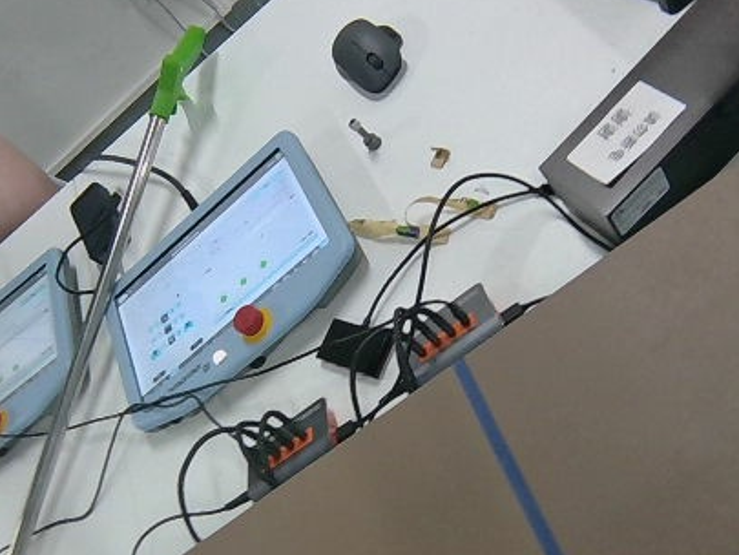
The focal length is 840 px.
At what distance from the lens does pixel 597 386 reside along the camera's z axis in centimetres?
52.1

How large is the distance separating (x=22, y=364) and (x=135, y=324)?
0.19 m

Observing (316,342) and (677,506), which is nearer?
(677,506)

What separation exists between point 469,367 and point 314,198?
0.33 m

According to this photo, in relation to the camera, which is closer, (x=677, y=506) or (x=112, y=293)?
(x=677, y=506)

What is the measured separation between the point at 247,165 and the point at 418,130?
199mm

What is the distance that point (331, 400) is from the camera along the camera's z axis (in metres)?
0.76

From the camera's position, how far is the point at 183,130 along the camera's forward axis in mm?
1095

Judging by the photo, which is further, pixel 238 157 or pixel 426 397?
pixel 238 157

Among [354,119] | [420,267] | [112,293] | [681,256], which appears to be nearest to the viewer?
[681,256]

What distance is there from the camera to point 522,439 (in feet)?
1.75

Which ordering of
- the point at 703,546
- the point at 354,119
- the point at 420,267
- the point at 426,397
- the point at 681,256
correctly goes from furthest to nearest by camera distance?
the point at 354,119, the point at 420,267, the point at 426,397, the point at 681,256, the point at 703,546

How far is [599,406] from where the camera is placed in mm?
515

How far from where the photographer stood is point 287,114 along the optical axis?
0.99 m

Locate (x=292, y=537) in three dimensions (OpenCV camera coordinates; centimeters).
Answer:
(-5.5, 18.6, 59.4)

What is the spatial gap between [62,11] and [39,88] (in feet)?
0.80

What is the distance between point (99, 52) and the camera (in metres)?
2.38

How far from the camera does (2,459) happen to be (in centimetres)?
99.5

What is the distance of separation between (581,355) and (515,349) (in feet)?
0.15

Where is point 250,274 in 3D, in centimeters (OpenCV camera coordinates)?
(-12.0, -0.2, 85.7)

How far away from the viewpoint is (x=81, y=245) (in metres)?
1.09

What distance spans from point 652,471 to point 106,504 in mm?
597

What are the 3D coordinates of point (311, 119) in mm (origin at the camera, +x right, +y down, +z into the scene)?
(-65, -176, 961)
